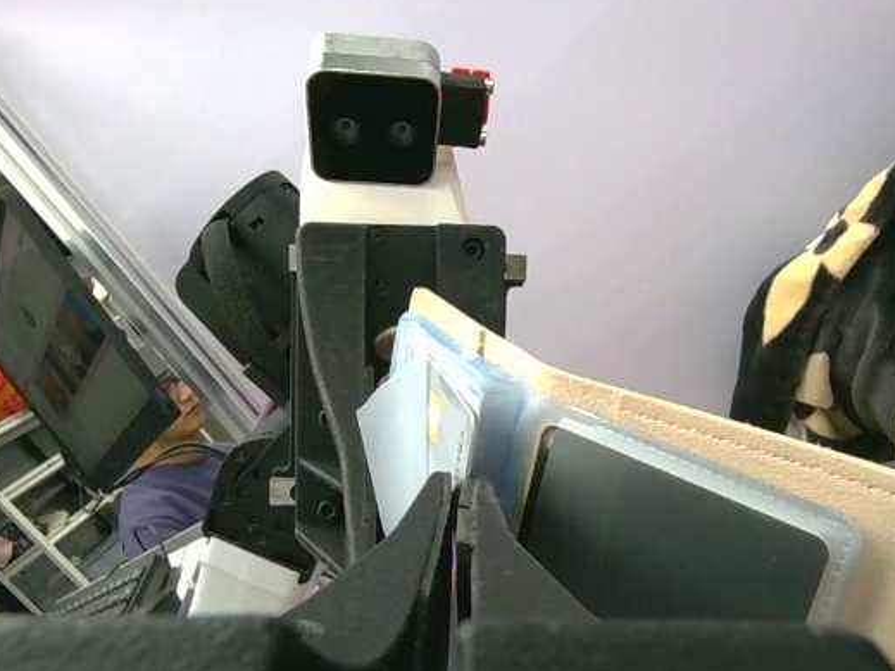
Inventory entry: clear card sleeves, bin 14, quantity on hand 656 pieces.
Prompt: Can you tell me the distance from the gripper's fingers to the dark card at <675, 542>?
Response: 0.047m

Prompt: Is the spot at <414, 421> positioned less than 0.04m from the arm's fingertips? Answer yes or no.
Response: Yes

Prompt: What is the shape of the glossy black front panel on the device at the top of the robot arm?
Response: A square with rounded corners

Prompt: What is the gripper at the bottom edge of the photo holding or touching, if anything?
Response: A pale card

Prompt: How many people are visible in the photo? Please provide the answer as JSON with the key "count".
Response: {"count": 1}

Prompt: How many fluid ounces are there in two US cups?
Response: 16 fluid ounces

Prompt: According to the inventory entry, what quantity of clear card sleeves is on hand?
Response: The quantity on hand is 656 pieces.

